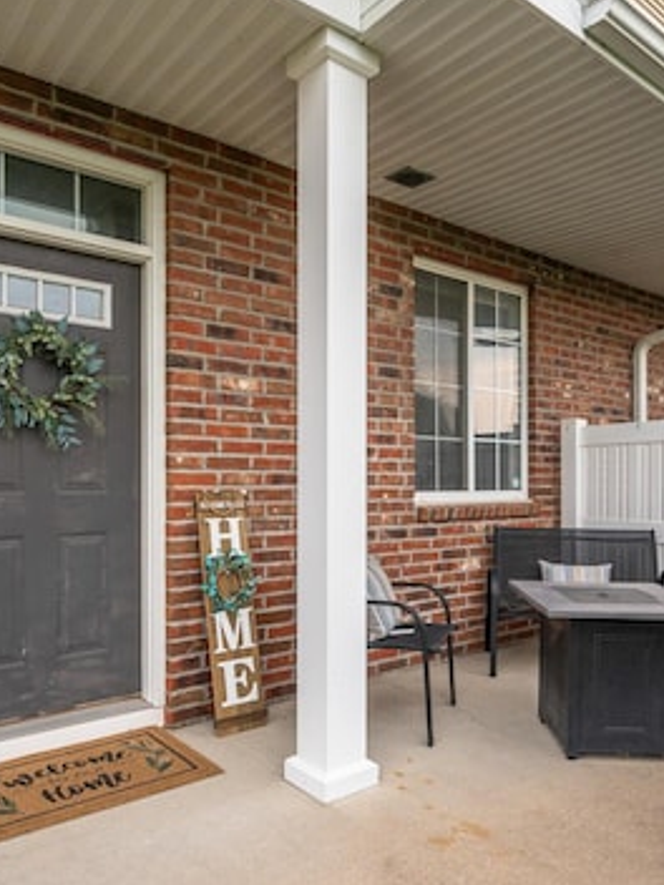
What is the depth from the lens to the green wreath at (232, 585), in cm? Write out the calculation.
Edges: (230, 550), (230, 612)
True size across the line of sight ≈ 28.6 cm
Size in the image = 612 − 550 = 62 px
Focal length ≈ 700 px
Distance = focal length × true size ÷ size in the image = 700 × 28.6 ÷ 62 = 322.9 cm
